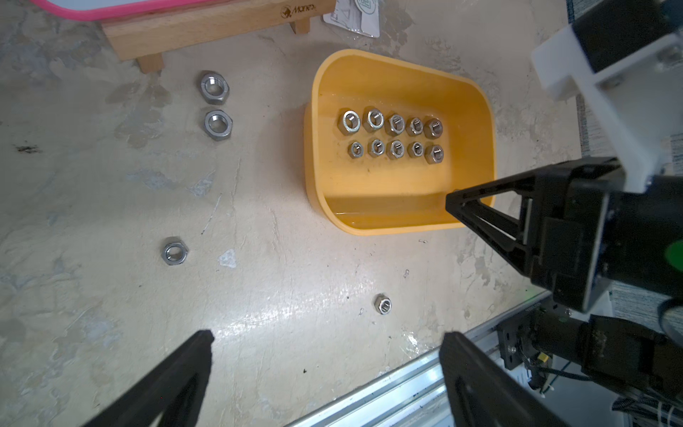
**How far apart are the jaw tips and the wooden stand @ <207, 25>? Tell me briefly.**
Estimated at 22.2 cm.

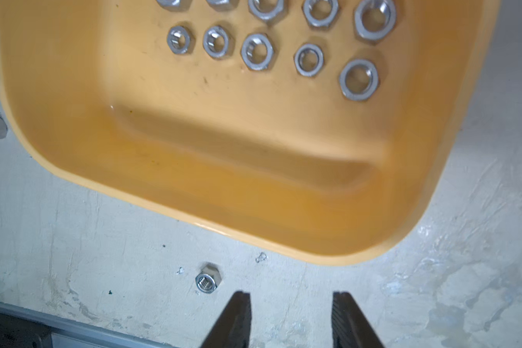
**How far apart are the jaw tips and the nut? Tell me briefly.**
Estimated at 15.9 cm.

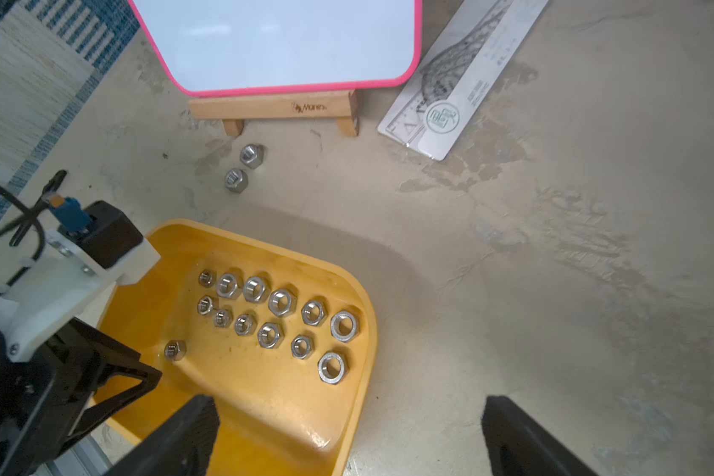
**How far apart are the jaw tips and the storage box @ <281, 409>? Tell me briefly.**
Estimated at 19.1 cm.

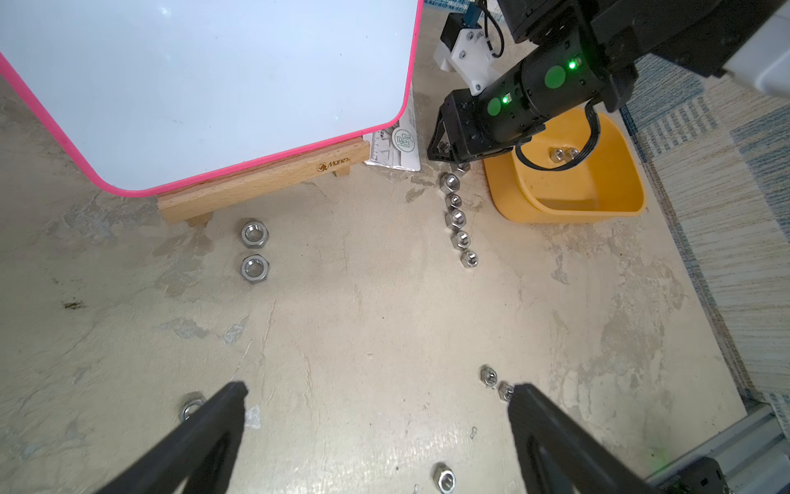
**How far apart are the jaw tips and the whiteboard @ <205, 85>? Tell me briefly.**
Estimated at 21.5 cm.

